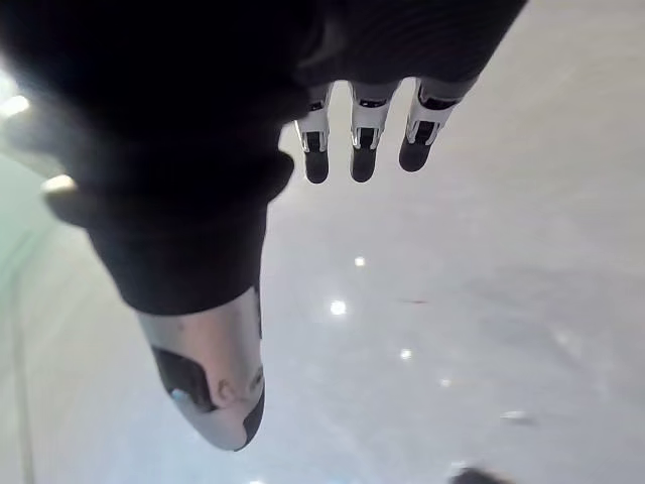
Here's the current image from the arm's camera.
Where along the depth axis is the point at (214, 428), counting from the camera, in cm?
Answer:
About 8.1cm.
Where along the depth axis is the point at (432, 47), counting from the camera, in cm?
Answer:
About 6.6cm.
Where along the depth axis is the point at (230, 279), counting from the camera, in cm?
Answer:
About 6.2cm.
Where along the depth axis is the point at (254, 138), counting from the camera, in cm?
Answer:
About 4.4cm.
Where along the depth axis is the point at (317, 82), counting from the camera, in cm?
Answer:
About 6.0cm.
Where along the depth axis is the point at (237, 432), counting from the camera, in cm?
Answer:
About 8.4cm.
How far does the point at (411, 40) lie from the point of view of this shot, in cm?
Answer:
About 6.4cm.
